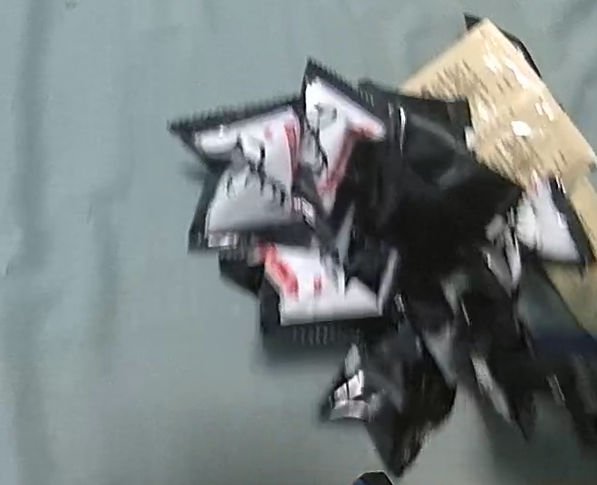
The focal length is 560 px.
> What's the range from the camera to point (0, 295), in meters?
0.197 meters
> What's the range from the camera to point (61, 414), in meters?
0.192 meters
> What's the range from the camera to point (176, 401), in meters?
0.208 meters
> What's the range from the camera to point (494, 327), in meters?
0.237 meters
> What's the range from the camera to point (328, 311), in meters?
0.202 meters
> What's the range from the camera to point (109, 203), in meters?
0.222 meters
